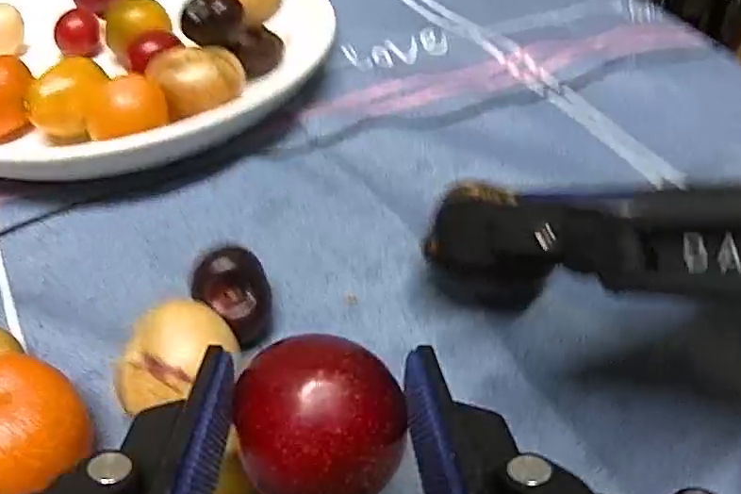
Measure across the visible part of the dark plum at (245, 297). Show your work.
True size ≈ 3.1 cm
Opposite edges: (202, 255), (271, 323)
Size in pixels = √((271 - 202)² + (323 - 255)²) = 97 px
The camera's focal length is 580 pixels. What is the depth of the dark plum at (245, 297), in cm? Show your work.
Depth = focal length × true size / size in pixels = 580 × 3.1 / 97 = 18.5 cm
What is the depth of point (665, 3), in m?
0.890
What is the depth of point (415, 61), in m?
0.330
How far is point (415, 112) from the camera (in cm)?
29.1
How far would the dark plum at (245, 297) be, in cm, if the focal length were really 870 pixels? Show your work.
Depth = focal length × true size / size in pixels = 870 × 3.1 / 97 = 27.8 cm
